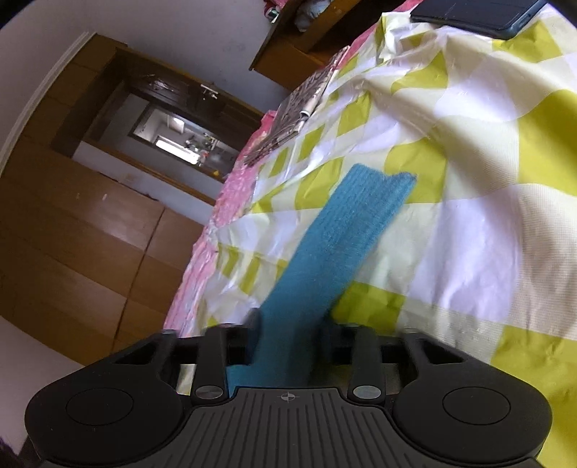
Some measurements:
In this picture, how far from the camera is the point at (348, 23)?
That's 30.8 in.
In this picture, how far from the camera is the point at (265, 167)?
That's 21.8 in.
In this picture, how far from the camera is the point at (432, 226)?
That's 5.1 in.
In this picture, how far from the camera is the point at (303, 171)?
That's 12.8 in.
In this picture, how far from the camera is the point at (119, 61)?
That's 69.9 in.
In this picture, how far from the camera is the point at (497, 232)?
That's 3.6 in.
